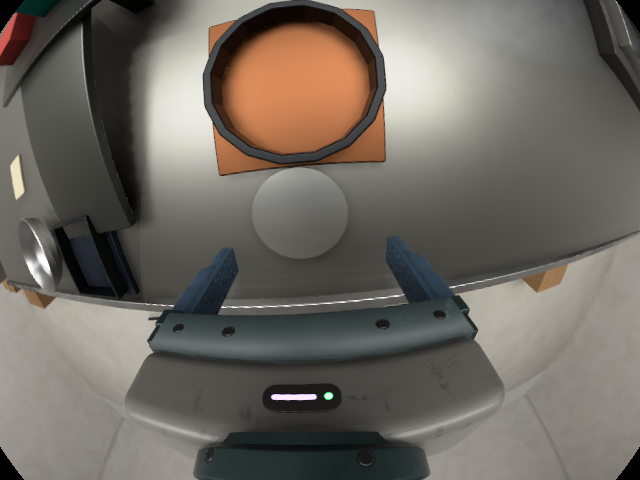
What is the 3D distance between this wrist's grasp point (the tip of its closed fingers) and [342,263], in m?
0.087

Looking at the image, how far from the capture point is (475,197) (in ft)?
0.707

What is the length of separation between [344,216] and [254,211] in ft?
0.276

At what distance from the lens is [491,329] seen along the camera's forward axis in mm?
1505

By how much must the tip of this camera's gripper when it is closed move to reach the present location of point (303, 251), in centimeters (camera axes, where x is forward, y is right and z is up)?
(6.3, -0.9, -0.1)

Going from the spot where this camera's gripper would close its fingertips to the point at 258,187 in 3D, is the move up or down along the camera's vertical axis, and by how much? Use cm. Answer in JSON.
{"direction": "up", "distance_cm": 6.0}

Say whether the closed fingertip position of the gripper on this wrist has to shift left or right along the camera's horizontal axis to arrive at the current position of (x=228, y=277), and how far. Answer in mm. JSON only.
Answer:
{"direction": "left", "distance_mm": 54}

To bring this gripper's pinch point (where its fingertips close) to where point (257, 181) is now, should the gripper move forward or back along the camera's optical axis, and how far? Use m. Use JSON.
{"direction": "forward", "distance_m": 0.040}

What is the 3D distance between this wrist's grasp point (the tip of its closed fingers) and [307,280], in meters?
0.094

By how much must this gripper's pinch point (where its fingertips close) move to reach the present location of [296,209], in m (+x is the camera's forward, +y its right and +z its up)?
(0.045, -0.015, 0.038)

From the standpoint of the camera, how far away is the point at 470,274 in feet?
0.852

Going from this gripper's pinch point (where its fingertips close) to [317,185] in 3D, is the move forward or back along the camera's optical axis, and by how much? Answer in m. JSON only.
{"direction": "forward", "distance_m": 0.036}

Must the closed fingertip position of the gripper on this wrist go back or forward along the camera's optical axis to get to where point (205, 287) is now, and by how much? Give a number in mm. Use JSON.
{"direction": "back", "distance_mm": 50}

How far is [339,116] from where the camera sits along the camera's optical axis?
6.74 inches

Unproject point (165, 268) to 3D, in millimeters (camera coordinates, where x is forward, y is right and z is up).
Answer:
(239, -192, -35)

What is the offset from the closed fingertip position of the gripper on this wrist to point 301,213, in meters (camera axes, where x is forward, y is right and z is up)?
(0.047, -0.010, 0.035)

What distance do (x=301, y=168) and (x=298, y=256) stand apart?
8.7cm

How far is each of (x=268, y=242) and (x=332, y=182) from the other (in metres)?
0.084

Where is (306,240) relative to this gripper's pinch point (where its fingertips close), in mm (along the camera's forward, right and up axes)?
(58, -6, 10)

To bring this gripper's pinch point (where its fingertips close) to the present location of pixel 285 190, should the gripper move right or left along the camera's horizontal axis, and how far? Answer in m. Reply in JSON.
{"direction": "left", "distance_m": 0.024}
